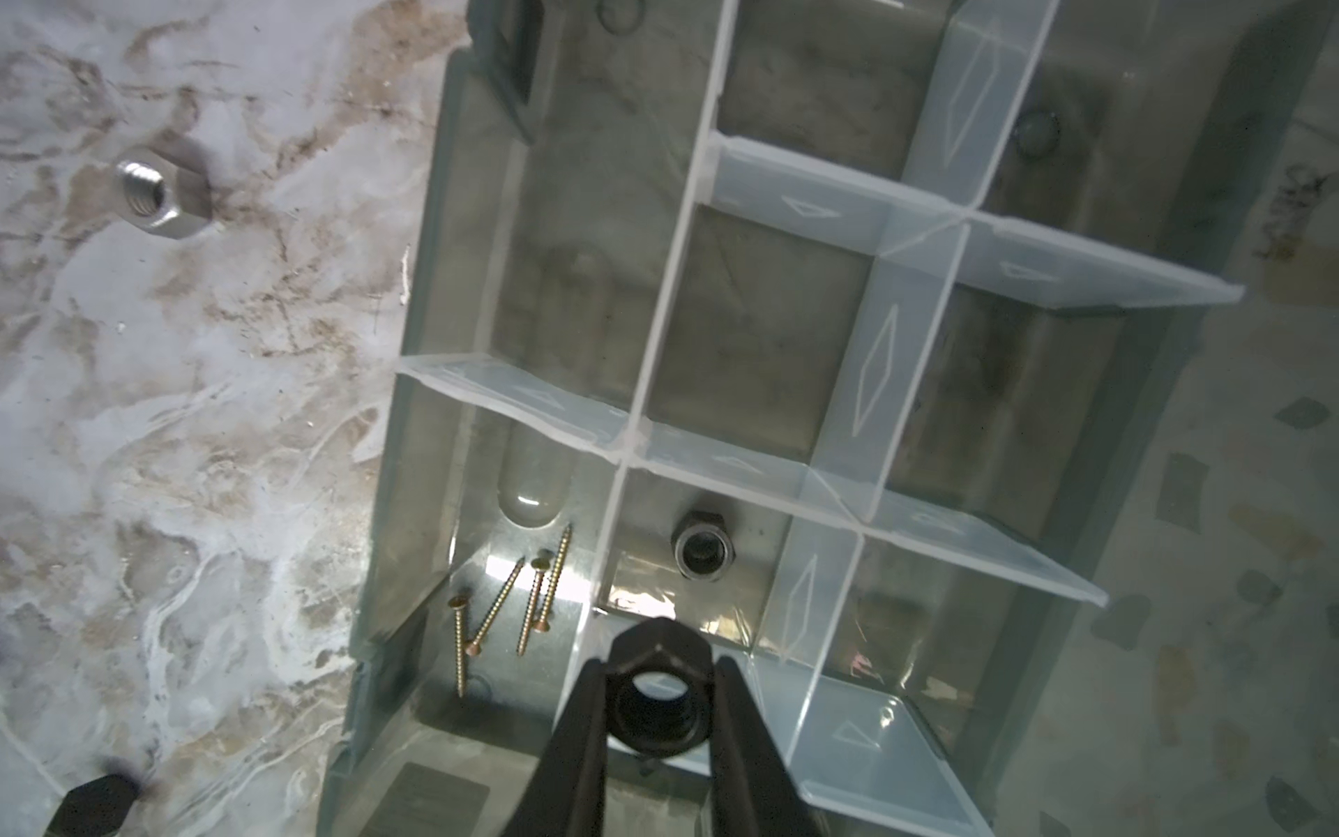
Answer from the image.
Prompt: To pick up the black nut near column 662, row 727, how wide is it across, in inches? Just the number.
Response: 0.8

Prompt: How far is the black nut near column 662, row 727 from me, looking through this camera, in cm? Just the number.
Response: 8.9

